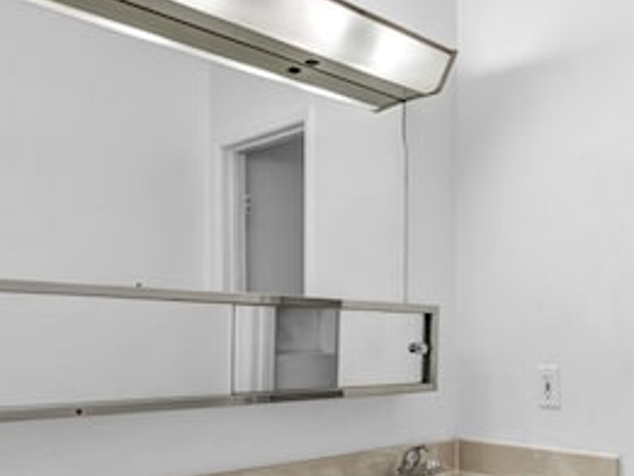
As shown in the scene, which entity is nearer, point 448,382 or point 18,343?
point 18,343

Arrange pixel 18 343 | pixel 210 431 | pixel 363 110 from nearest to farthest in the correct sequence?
pixel 18 343 < pixel 210 431 < pixel 363 110

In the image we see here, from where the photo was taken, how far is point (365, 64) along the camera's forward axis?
1829 millimetres

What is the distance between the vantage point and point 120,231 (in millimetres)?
1558

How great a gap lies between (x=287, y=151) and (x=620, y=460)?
1.15m

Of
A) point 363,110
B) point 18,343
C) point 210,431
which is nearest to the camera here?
point 18,343

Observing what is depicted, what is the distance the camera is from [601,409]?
1730 mm

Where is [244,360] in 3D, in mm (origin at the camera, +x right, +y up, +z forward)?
(-155, -283, 1638)

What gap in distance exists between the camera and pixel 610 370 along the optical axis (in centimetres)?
172

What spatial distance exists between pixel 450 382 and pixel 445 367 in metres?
0.05

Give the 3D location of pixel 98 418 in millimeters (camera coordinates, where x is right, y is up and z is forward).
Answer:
(-430, -374, 1505)

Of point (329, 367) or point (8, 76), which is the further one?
point (329, 367)

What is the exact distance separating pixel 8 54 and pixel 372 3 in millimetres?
983

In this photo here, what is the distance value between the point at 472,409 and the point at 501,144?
0.79 m

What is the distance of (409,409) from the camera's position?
2005 millimetres

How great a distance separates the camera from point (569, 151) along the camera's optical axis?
190cm

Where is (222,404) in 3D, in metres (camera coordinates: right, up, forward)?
(-0.20, -0.36, 1.56)

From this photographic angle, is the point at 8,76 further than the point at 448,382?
No

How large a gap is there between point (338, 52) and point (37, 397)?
1000 mm

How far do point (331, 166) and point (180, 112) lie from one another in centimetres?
43

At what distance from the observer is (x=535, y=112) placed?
2007mm

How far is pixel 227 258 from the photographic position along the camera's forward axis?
167cm

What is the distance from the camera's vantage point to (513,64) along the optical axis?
2.09 metres
